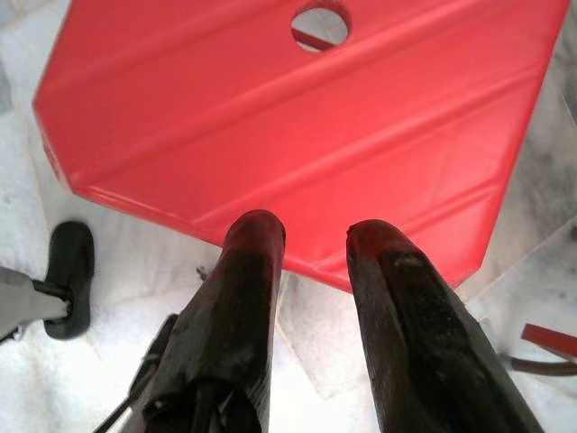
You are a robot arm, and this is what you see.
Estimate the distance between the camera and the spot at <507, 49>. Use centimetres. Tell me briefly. 19.7 cm.
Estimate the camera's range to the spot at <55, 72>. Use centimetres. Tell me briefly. I'd estimate 18.9 cm.
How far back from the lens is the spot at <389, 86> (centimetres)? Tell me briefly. Somewhere near 19.4 cm.
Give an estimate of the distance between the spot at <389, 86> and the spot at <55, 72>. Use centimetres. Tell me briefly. Close to 17.7 cm.
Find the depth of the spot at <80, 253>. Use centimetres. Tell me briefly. 58.5 cm.
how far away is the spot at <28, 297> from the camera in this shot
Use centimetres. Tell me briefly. 45.9 cm.
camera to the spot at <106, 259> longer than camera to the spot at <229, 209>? Yep
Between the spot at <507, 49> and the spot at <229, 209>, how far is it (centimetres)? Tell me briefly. Just about 17.6 cm.
